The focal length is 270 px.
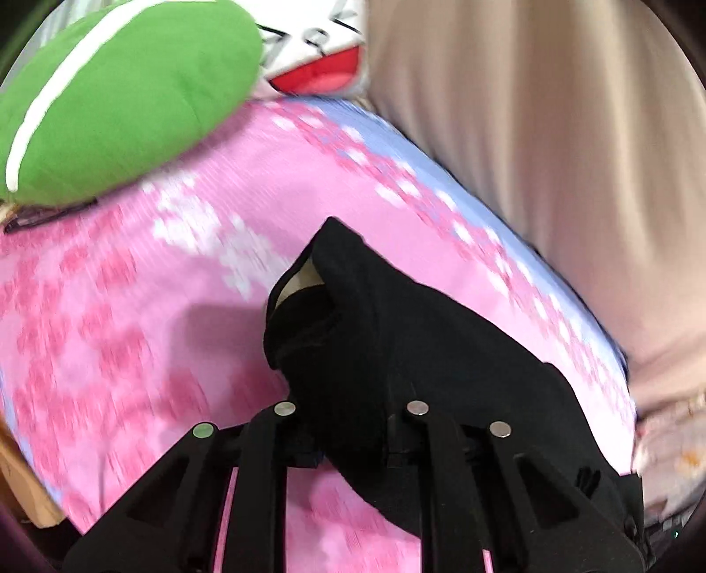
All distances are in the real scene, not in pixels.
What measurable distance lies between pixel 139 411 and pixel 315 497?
0.120m

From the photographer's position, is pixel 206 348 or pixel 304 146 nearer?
pixel 206 348

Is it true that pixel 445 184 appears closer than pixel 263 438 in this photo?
No

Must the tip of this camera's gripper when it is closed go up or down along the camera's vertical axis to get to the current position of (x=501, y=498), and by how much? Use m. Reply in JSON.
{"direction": "down", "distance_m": 0.019}

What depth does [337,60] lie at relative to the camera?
1.094 ft

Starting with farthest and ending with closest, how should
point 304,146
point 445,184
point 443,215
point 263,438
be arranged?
point 445,184
point 443,215
point 304,146
point 263,438

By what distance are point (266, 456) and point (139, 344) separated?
5.35 inches

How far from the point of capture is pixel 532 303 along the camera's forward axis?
35.6cm

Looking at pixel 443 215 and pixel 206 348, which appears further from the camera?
pixel 443 215

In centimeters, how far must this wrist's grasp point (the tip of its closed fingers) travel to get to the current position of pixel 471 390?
8.6

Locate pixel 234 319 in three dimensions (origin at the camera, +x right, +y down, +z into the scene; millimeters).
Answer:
(-82, 22, 174)

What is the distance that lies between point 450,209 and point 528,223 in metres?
0.182

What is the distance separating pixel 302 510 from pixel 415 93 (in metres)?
0.557

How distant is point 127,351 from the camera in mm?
124

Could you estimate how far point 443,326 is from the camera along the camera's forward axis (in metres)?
0.169

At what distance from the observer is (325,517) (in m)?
0.124

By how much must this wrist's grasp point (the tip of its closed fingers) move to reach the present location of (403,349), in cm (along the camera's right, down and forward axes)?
(2.9, 0.1, 1.9)

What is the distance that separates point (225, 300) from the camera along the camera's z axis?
0.585 feet

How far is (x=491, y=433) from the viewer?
66 mm

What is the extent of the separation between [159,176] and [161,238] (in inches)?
3.34

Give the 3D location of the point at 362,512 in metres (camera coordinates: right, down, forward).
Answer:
(0.007, 0.150, 0.134)

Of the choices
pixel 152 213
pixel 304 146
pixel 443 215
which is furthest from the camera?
pixel 443 215

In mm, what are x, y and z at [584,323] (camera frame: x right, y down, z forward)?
(491, 76, 414)

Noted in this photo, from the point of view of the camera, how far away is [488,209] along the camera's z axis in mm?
452

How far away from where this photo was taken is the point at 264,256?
0.212 m

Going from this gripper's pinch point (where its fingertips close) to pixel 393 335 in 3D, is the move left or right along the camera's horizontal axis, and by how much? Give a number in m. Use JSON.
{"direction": "right", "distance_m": 0.023}

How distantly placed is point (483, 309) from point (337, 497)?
252 mm
